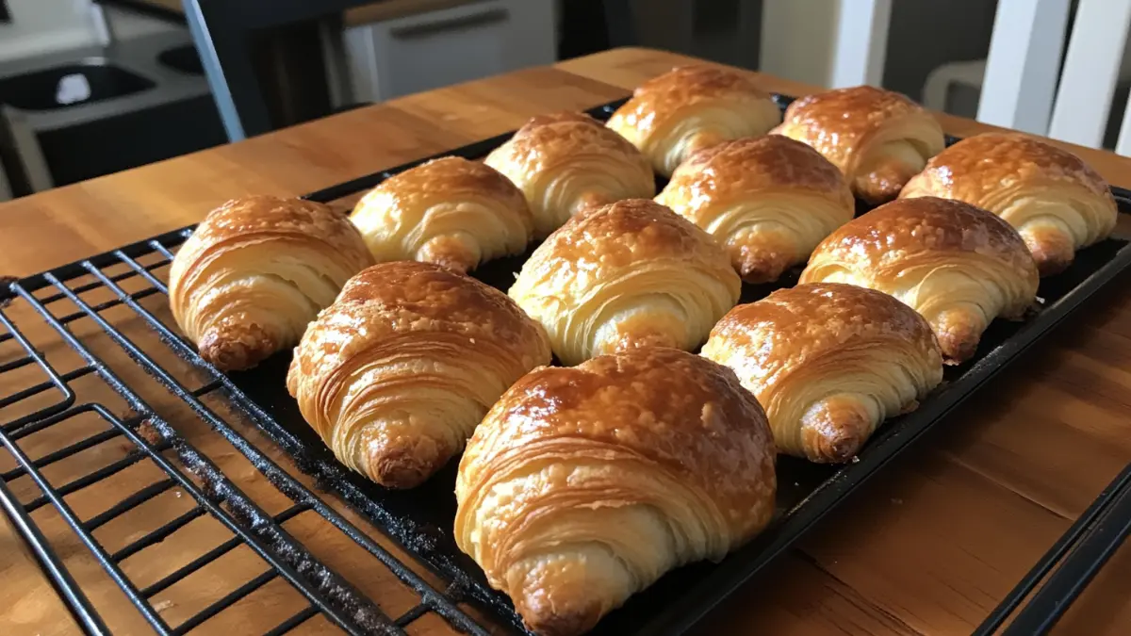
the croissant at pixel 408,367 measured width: 0.085 m.
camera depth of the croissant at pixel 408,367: 0.490 m.
